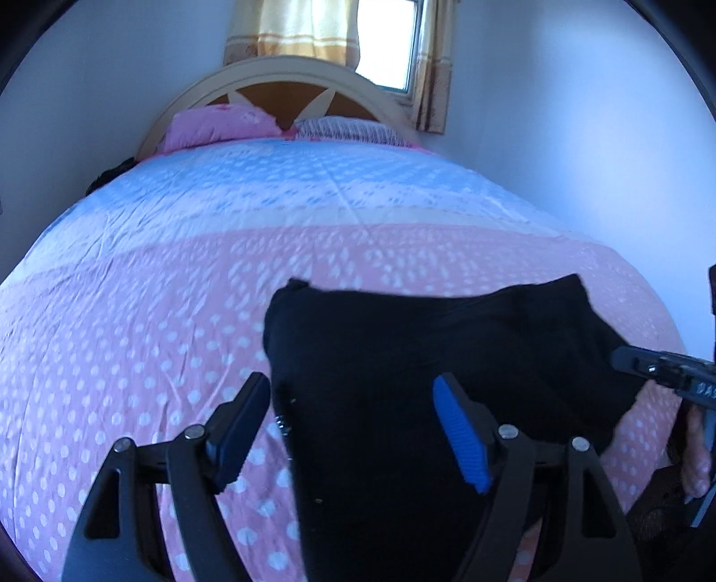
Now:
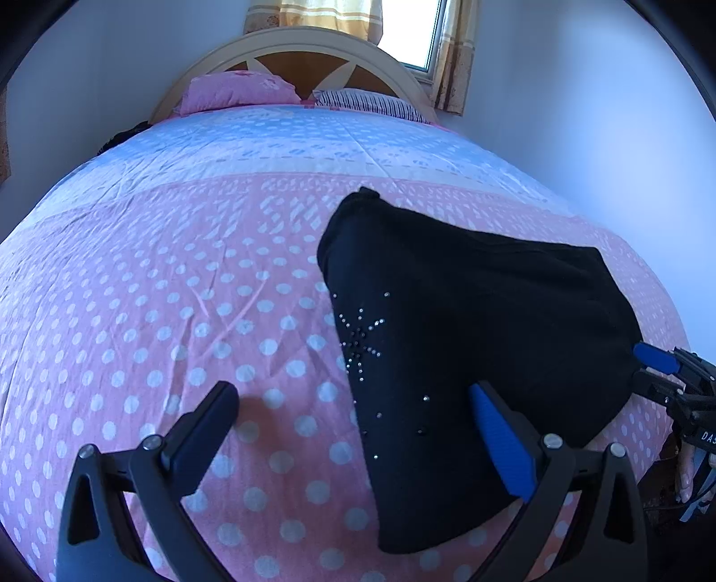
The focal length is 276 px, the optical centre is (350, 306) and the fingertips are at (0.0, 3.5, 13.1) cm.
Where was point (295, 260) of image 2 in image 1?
[257, 339]
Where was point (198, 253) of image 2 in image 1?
[170, 332]
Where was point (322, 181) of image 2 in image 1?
[291, 237]
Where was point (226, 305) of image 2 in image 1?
[195, 393]
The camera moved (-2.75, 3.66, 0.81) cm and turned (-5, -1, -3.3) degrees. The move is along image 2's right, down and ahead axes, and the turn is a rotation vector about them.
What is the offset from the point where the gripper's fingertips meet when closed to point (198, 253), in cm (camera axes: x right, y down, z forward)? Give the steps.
In image 1: (170, 332)
Lens distortion: too large to triangulate
Depth ≈ 17.9 cm
Right of the camera ≈ -11.2 cm
Down from the camera ≈ -4.0 cm
Offset = (right, down, depth) − fingertips = (-11.2, -4.0, 17.9) − (0.0, 3.5, 13.1) = (-11.2, -7.5, 4.8) cm
Between the fingers? no
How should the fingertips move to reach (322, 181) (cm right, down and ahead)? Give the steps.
In image 1: (291, 237)
Lens distortion: too large to triangulate
Depth ≈ 31.8 cm
Right of the camera ≈ -3.4 cm
Down from the camera ≈ -15.6 cm
Offset = (right, down, depth) − fingertips = (-3.4, -15.6, 31.8) − (0.0, 3.5, 13.1) = (-3.4, -19.1, 18.7) cm
Between the fingers? no
